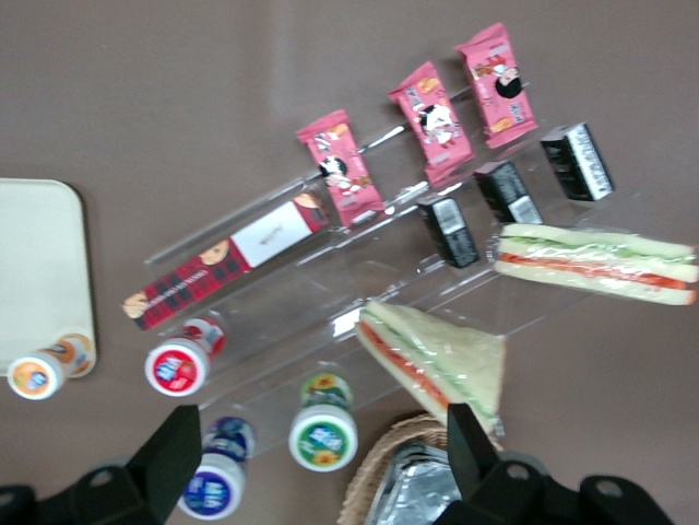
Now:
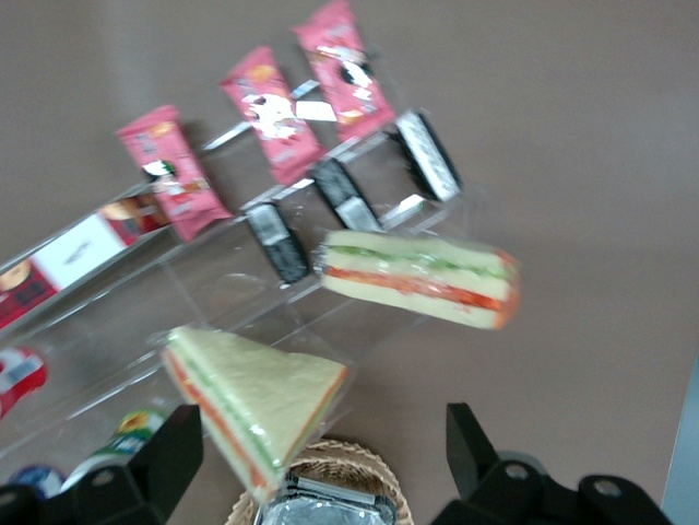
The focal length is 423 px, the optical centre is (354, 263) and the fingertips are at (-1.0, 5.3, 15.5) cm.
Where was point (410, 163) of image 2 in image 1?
[568, 167]
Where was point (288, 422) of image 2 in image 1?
[489, 380]
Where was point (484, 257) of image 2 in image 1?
[673, 247]
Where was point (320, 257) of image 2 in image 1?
[494, 246]
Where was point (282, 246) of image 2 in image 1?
[459, 235]
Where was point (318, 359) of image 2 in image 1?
[484, 333]
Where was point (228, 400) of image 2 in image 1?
[436, 360]
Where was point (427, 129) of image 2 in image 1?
[589, 137]
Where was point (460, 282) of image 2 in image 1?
[648, 268]
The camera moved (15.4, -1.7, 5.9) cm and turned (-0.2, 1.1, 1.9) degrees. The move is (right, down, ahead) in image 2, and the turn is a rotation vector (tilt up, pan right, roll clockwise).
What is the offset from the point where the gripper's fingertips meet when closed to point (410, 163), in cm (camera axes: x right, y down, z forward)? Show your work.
Match in image 1: (568, 167)
Lens distortion: small
With the camera's turn undone = (568, 167) rotated by (0.2, -1.1, -1.9) degrees = (555, 160)
Disparity in x = 555 − 410 = 145 px
Pixels from centre = 555 − 354 = 201 px
Depth = (focal length × move right − pixels from centre × move ahead) ÷ disparity = (423 × 15.4 − 201 × 5.9) ÷ 145 = (6514.2 − 1185.9) ÷ 145 = 5328.3 ÷ 145 = 36.7 cm
Right of the camera = (x − centre x) × depth ÷ focal length = (410 − 354) × 36.7 ÷ 423 = 4.9 cm
Down from the camera = (y − centre y) × depth ÷ focal length = (163 − 263) × 36.7 ÷ 423 = -8.7 cm
Offset = (right, down, depth) − fingertips = (4.9, -8.7, 36.7) − (-1.0, 5.3, 15.5) = (5.9, -14.0, 21.2) cm
Would the fingertips close on that exact spot? no
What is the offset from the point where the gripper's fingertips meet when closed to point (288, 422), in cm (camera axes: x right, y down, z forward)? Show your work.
Match in image 1: (489, 380)
Lens distortion: small
With the camera's turn undone = (489, 380) rotated by (0.2, -1.1, -1.9) degrees = (484, 373)
Disparity in x = 484 − 288 = 196 px
Pixels from centre = 484 − 354 = 130 px
Depth = (focal length × move right − pixels from centre × move ahead) ÷ disparity = (423 × 15.4 − 130 × 5.9) ÷ 196 = (6514.2 − 767) ÷ 196 = 5747.2 ÷ 196 = 29.3 cm
Right of the camera = (x − centre x) × depth ÷ focal length = (288 − 354) × 29.3 ÷ 423 = -4.6 cm
Down from the camera = (y − centre y) × depth ÷ focal length = (422 − 263) × 29.3 ÷ 423 = 11.0 cm
Offset = (right, down, depth) − fingertips = (-4.6, 11.0, 29.3) − (-1.0, 5.3, 15.5) = (-3.6, 5.7, 13.8) cm
Would the fingertips close on that exact spot? no
